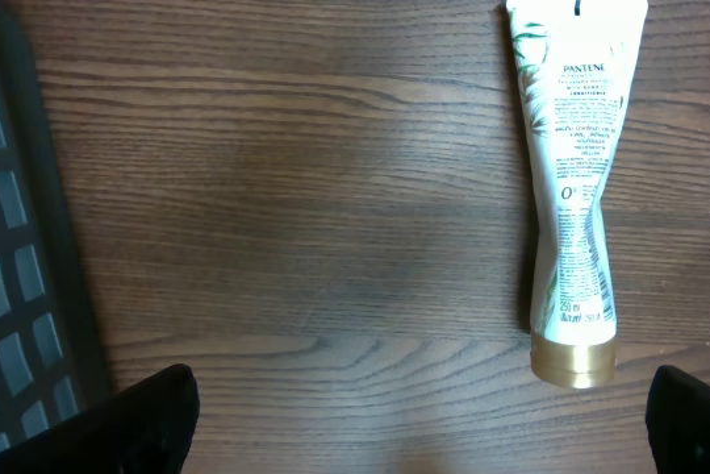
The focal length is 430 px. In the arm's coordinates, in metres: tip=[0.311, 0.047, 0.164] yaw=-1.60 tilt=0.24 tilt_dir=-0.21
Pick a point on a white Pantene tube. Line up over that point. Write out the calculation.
White Pantene tube: pixel (576, 38)
Going straight down, the gripper lands at: (402, 232)
Gap right in the picture ≈ 0.090 m
Gap up in the picture ≈ 0.108 m
Picture right, in the arm's axes = (cos(yaw), sin(yaw)) = (cos(-1.60), sin(-1.60)) = (-0.029, -1.000)
Picture up, in the arm's axes = (-sin(yaw), cos(yaw)) = (1.000, -0.029)
Move = gap right × picture right + gap up × picture up = 0.090 × (-0.029, -1.000) + 0.108 × (1.000, -0.029) = (0.105, -0.093) m
Goal = tip + move = (0.311, 0.047) + (0.105, -0.093) = (0.416, -0.046) m
Distance to move = √(0.105² + (-0.093)²) = 0.140 m
Lined up before the move (within 0.02 m)? 0.140 ≥ 0.02, so no
